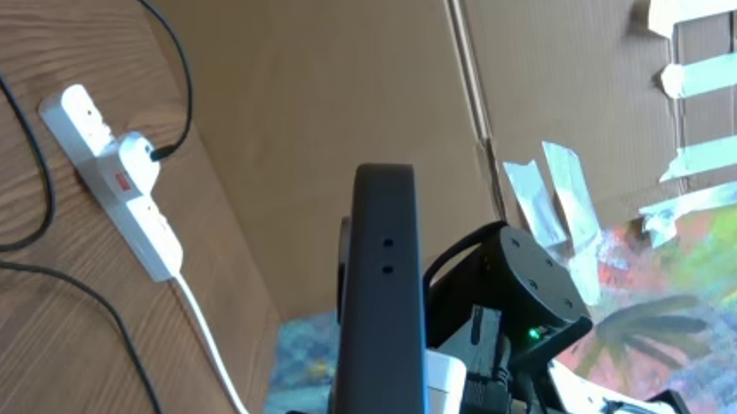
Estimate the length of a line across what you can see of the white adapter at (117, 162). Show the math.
Real span ≈ 20.2 cm
Opposite edges: (68, 88), (182, 259)
Span in pixels = √((182 − 68)² + (259 − 88)²) = 206 px
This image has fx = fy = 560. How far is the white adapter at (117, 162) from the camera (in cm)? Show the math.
Depth = focal length × real span / span in pixels = 560 × 20.2 / 206 = 54.9 cm
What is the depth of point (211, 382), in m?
0.670
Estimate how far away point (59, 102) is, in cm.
47.9
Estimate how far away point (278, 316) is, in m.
1.053
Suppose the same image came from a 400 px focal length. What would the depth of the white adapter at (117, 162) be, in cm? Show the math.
Depth = focal length × real span / span in pixels = 400 × 20.2 / 206 = 39.2 cm
